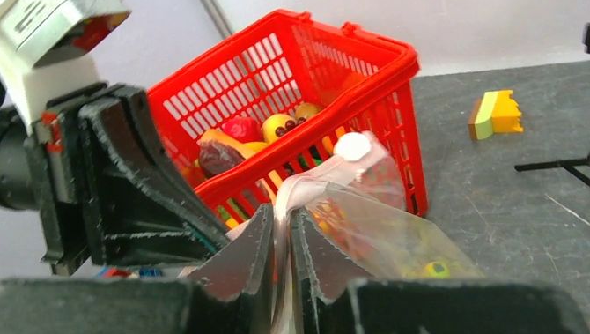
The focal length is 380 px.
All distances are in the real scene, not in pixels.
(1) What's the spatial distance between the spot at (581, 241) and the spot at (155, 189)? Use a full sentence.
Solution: A straight line from the spot at (581, 241) to the spot at (155, 189) would be 0.433 metres long.
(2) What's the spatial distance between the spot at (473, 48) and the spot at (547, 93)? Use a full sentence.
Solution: A straight line from the spot at (473, 48) to the spot at (547, 93) would be 0.176 metres long.
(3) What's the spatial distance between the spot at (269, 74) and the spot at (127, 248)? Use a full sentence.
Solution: A straight line from the spot at (269, 74) to the spot at (127, 248) would be 0.581 metres long.
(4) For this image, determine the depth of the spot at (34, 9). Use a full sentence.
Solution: The camera sees the spot at (34, 9) at a depth of 0.161 metres.
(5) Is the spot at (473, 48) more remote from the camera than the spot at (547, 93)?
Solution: yes
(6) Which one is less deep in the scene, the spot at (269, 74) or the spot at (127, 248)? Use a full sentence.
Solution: Between the spot at (127, 248) and the spot at (269, 74), the nearer to the camera turns out to be the spot at (127, 248).
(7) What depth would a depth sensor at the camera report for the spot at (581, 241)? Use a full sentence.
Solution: The distance between the lens and the spot at (581, 241) is 0.405 metres.
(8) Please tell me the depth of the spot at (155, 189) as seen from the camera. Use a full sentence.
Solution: The camera sees the spot at (155, 189) at a depth of 0.205 metres.
